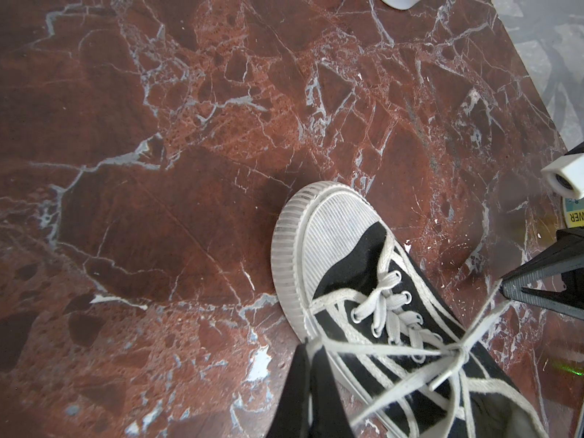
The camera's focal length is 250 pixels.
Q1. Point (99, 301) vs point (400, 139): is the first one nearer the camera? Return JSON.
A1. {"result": true}

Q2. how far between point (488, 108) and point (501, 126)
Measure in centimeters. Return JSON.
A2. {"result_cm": 3.2}

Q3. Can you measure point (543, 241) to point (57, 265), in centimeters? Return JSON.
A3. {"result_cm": 50.2}

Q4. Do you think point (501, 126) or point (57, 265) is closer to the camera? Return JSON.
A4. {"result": "point (57, 265)"}

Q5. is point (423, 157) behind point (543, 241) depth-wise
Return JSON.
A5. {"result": false}

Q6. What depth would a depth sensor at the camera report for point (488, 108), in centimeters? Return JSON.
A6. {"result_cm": 31.5}

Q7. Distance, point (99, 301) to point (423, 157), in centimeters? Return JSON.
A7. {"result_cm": 29.2}

